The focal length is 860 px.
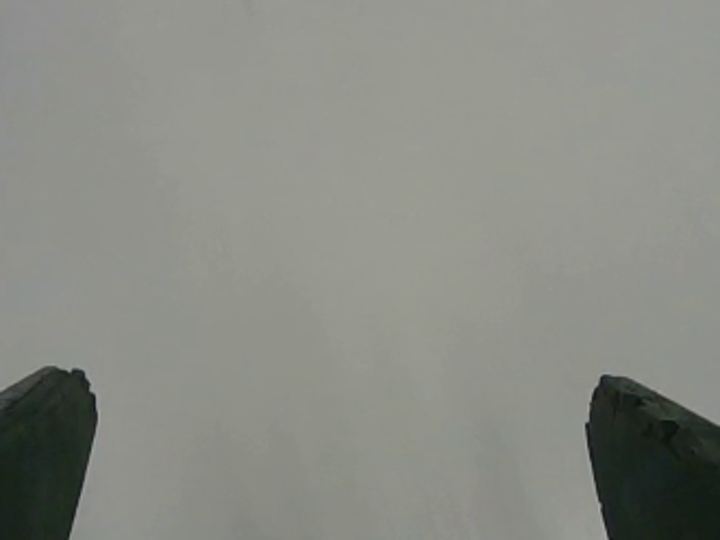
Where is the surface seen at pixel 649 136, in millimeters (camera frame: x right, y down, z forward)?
(122, -56, 361)

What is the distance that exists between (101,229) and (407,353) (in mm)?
164

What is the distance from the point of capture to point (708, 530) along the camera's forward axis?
0.328ft

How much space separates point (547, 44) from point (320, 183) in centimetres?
12.1

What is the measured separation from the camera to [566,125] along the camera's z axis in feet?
1.220

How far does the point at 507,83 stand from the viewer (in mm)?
386

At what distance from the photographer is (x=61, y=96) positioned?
44.6 cm

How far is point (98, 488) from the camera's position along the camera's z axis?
0.361 meters

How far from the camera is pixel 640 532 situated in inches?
4.80

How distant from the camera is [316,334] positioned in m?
0.363

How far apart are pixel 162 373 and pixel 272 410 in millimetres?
55

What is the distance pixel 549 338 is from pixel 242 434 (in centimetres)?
13.2

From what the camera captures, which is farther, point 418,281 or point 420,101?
point 420,101

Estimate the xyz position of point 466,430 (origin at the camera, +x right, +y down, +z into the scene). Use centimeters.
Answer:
(4.2, 6.3, 33.4)

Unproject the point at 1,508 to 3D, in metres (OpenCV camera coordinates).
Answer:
(-0.047, 0.031, 0.110)

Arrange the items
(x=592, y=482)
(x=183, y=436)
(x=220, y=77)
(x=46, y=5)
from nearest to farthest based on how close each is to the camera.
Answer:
1. (x=592, y=482)
2. (x=183, y=436)
3. (x=220, y=77)
4. (x=46, y=5)

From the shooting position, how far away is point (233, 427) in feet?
1.171

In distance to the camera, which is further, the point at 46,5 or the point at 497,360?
the point at 46,5

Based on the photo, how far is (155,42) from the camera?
17.49 inches

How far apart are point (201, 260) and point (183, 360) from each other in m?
0.047

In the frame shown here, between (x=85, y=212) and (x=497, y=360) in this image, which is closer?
(x=497, y=360)

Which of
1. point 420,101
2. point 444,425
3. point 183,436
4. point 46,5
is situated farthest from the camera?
point 46,5

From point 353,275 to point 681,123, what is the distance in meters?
0.153
